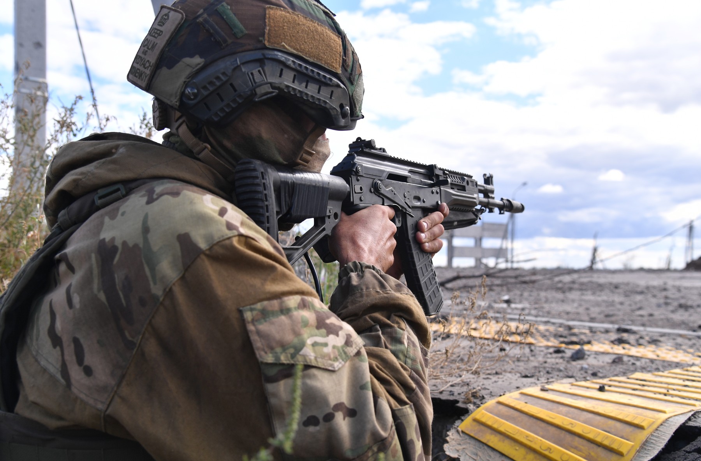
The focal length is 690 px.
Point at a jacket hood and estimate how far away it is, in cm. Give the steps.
Position in the image: (119, 168)
Edges: (46, 173), (231, 184)
Size in the image = sqrt((231 - 46)**2 + (184 - 173)**2) = 185 px
Actual size ~ 23.0 cm
Distance = focal length * actual size / size in the image = 690 * 23.0 / 185 = 85.8 cm
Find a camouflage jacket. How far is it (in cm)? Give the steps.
Position in the image: (212, 325)
Edges: (57, 260), (430, 417)
Size in the image = sqrt((430 - 57)**2 + (417 - 260)**2) = 405 px
Actual size ~ 44.3 cm
Distance = focal length * actual size / size in the image = 690 * 44.3 / 405 = 75.5 cm
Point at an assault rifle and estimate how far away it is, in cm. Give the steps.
Position in the image: (362, 192)
Edges: (236, 192), (520, 211)
Size in the image = sqrt((520 - 236)**2 + (211 - 192)**2) = 285 px
Actual size ~ 51.7 cm
Distance = focal length * actual size / size in the image = 690 * 51.7 / 285 = 125.2 cm
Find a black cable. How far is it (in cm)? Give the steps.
Position in the image: (314, 276)
Edges: (306, 253), (322, 302)
Size in the image = sqrt((322 - 306)**2 + (302 - 253)**2) = 52 px
Actual size ~ 8.2 cm
Distance = focal length * actual size / size in the image = 690 * 8.2 / 52 = 108.8 cm
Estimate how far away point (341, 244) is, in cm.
110.2
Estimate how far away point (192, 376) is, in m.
0.750
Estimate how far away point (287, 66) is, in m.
0.923
